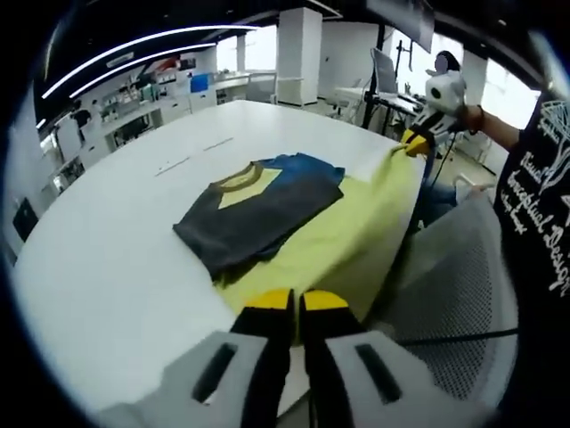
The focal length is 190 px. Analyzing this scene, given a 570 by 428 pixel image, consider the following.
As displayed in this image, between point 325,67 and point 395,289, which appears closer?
point 395,289

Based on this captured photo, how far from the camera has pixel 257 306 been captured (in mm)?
92

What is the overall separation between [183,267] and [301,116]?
77.9cm

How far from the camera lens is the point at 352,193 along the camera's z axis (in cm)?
38.2

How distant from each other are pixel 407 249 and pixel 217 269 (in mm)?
300

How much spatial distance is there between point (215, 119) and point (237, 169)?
0.52 metres

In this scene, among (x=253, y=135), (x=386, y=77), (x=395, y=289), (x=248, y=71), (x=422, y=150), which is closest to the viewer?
(x=395, y=289)

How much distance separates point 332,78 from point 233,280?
544.5 centimetres

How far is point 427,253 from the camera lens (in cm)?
21.8

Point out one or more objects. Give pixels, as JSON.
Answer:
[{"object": "large white counter", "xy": [134, 259]}, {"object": "yellow garment", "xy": [356, 233]}]

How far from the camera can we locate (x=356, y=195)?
14.92 inches

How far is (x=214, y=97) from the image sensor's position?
6.727ft

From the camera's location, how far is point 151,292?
208 mm

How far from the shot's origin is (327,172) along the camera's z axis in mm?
429

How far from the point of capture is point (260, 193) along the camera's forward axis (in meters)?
0.37

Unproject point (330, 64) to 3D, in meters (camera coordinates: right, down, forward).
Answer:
(1.007, -3.925, 3.879)

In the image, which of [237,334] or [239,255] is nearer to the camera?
[237,334]

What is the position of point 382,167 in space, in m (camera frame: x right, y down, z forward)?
(0.133, -0.065, 0.255)
